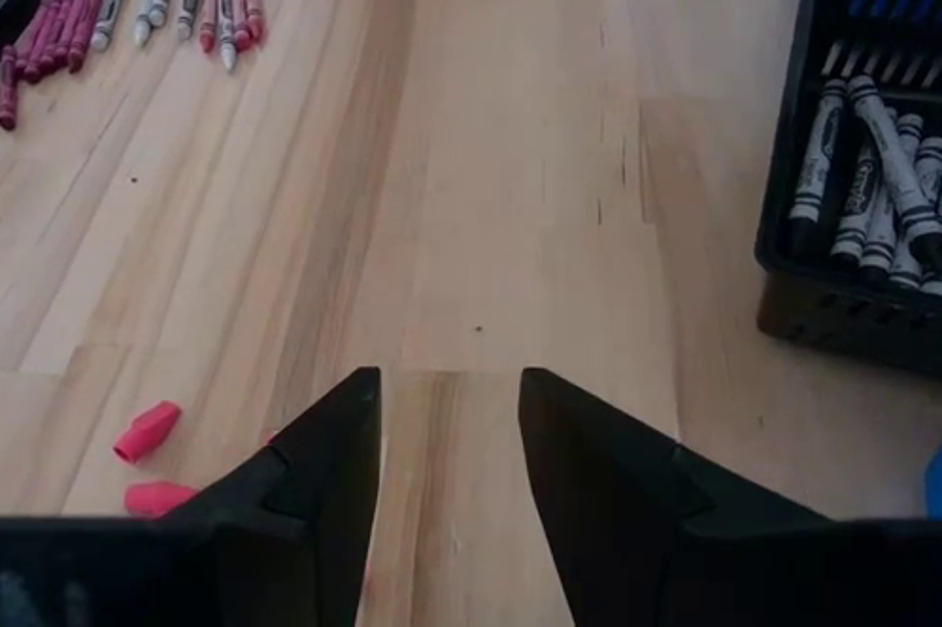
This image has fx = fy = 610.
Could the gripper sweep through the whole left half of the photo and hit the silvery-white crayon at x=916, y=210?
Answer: no
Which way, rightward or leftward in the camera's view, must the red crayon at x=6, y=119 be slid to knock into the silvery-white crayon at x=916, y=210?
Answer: rightward
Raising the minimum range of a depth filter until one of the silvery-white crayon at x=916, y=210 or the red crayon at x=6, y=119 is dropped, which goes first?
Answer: the silvery-white crayon
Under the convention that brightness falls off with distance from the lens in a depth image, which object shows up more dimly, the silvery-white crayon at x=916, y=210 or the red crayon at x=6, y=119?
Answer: the red crayon
